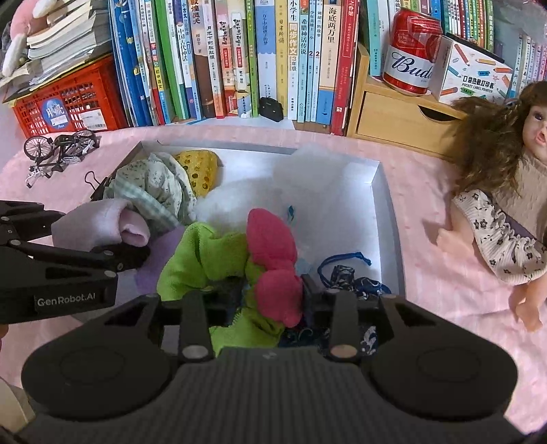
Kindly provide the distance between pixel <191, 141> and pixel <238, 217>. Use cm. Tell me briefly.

The estimated distance from pixel <238, 217> to pixel <191, 141> is 15.8 cm.

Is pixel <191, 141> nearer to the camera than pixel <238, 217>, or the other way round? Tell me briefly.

Looking at pixel <238, 217> and pixel <191, 141>, the camera sits closer to pixel <238, 217>.

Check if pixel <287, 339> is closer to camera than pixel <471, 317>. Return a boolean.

true

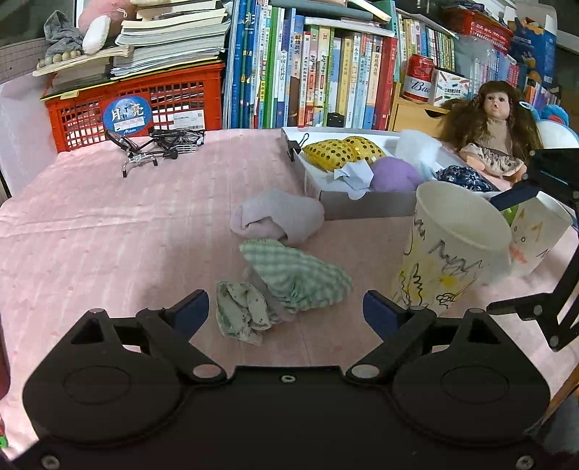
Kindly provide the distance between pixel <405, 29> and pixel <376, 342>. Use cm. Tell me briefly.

The estimated distance from pixel <376, 342> to pixel <405, 29> is 66.4 cm.

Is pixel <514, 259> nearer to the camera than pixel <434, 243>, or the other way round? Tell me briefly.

Looking at pixel <434, 243> and pixel <514, 259>, the camera sits closer to pixel <434, 243>.

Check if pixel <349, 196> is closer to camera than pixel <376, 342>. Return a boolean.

false

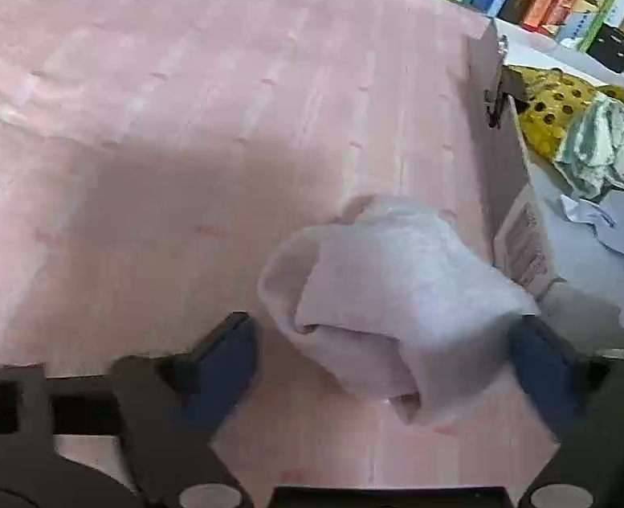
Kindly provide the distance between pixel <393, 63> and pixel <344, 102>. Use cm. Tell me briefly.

The estimated distance from pixel <344, 102> to pixel <393, 63> is 6.0 cm.

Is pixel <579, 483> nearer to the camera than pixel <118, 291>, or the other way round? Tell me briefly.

Looking at pixel <118, 291> and pixel <579, 483>, the camera sits closer to pixel <579, 483>.

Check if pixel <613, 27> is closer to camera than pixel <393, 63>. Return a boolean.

false

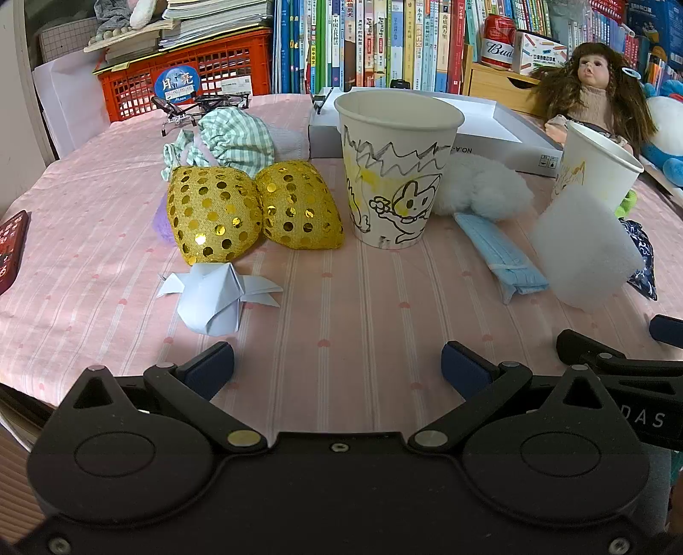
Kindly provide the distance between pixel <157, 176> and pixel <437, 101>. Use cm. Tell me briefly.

The estimated distance from pixel <437, 101> to pixel <157, 176> is 28.5 cm.

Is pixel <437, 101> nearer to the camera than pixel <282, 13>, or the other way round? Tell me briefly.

Looking at pixel <282, 13> and pixel <437, 101>, the camera sits closer to pixel <437, 101>.

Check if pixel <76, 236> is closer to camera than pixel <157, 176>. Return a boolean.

true

